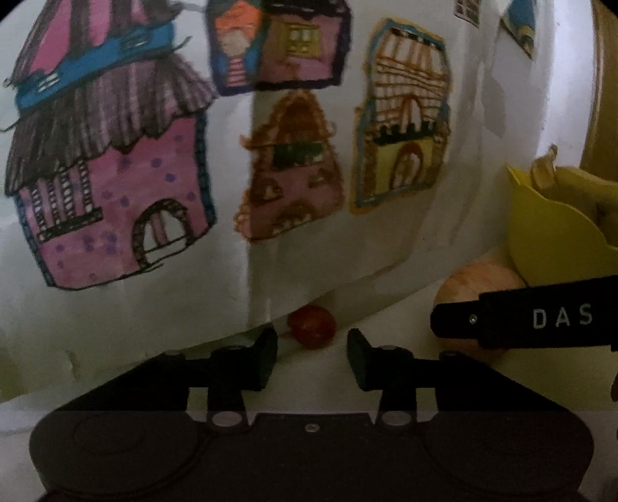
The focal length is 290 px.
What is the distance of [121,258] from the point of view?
0.077m

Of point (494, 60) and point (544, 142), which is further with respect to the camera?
point (544, 142)

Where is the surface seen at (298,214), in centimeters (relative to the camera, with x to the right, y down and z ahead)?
(-0.5, -2.0, 10.9)

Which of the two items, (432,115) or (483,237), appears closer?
(432,115)

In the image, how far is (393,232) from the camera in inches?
6.09

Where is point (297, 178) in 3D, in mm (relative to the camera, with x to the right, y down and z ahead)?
(-5, -32, 100)

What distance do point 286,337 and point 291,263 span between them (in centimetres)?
6.0

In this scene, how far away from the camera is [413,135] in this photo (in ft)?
0.407

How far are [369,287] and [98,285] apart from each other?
14.3cm

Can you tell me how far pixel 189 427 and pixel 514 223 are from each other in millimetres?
239

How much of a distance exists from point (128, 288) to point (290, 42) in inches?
3.82

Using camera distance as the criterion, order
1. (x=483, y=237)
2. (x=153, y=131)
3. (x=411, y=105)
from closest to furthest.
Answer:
(x=153, y=131) → (x=411, y=105) → (x=483, y=237)

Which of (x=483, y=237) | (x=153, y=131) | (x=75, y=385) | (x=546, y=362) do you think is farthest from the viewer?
(x=483, y=237)

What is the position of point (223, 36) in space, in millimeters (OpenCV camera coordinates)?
(-26, -67, 61)

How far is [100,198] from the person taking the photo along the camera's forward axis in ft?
0.213

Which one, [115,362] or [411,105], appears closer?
[115,362]

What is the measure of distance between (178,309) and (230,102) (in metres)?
0.074

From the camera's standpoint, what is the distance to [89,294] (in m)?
0.076

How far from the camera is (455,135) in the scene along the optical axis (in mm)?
145

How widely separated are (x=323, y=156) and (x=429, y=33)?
90 mm

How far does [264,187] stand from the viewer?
0.309 feet

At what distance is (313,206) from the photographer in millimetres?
112

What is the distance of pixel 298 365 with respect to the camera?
0.161m
